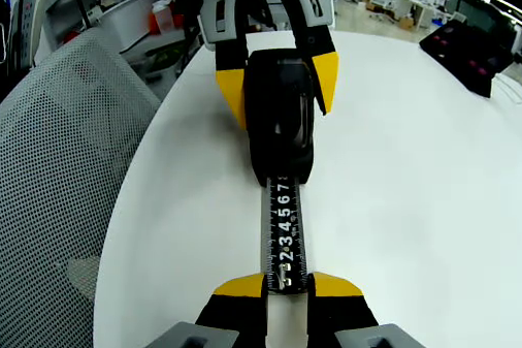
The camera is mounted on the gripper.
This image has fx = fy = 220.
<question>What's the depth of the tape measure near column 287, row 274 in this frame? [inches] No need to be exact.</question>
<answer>Its depth is about 4 inches.</answer>
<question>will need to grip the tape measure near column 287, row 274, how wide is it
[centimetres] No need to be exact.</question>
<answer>Just about 2 centimetres.</answer>
